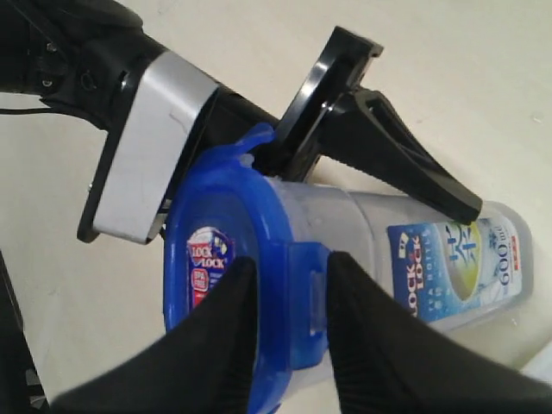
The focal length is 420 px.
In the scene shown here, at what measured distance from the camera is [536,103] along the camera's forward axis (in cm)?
23.2

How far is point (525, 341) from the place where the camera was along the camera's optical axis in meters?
0.214

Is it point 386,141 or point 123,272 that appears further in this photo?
point 123,272

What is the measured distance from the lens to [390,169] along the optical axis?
0.161 meters

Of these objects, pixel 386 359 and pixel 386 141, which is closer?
pixel 386 359

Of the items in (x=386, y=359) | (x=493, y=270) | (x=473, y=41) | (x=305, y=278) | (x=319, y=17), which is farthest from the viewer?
(x=319, y=17)

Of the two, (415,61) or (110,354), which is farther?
(110,354)

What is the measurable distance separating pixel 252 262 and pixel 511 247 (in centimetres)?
15.5

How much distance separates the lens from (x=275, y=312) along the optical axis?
0.111 m

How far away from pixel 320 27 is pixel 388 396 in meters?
0.283

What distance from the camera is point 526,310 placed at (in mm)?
218

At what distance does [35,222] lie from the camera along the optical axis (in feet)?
1.395

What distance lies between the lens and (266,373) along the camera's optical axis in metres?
0.111

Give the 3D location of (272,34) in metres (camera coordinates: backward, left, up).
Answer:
(-0.320, 0.002, 0.118)

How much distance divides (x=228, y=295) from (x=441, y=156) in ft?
0.642

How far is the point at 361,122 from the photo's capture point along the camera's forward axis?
154 mm

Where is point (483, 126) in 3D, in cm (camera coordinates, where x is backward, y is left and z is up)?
(-24.2, -11.8, 3.6)

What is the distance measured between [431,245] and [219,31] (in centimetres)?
25.7

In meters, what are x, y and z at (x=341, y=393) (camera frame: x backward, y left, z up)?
(-0.104, -0.016, -0.049)

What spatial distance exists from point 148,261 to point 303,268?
251mm

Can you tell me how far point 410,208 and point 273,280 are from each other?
81 mm

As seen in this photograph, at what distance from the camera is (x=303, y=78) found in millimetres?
303

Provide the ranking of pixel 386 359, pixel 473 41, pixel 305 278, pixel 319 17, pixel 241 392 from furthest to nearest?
1. pixel 319 17
2. pixel 473 41
3. pixel 305 278
4. pixel 241 392
5. pixel 386 359
